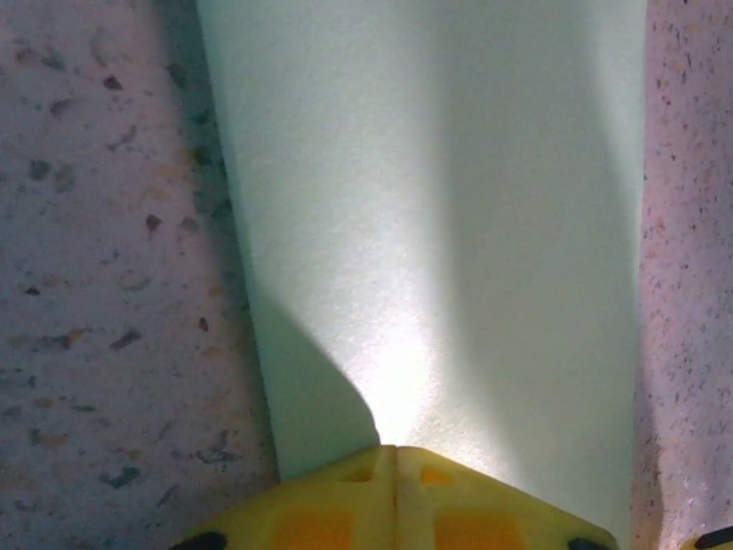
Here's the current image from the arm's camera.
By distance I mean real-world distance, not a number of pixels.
- Any idea how far the spot at pixel (x=107, y=183) is from the spot at pixel (x=167, y=501)?
- 4.2 centimetres
- How far apart, point to point, are the spot at pixel (x=316, y=257) and the spot at pixel (x=468, y=424)?
- 4.8 centimetres
- the spot at pixel (x=107, y=183) or the spot at pixel (x=468, y=424) nearer to camera
- the spot at pixel (x=107, y=183)
- From the camera, how far is the spot at pixel (x=167, y=501)?
- 7.3 centimetres
- What is the distance between the camera and the spot at pixel (x=174, y=98)?
- 6.3 centimetres
